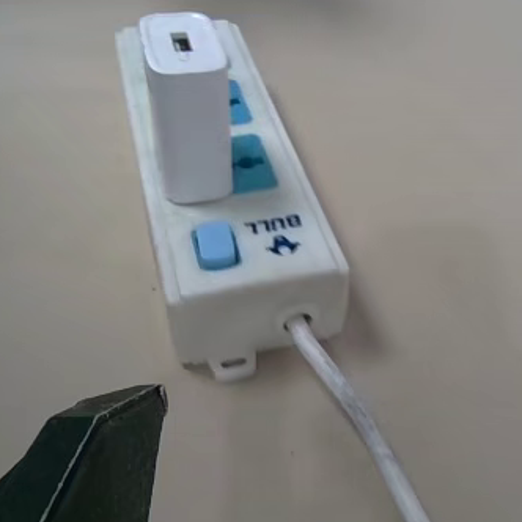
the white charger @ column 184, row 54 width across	2cm
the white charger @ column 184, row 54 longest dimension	6cm
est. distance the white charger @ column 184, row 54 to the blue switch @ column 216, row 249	6cm
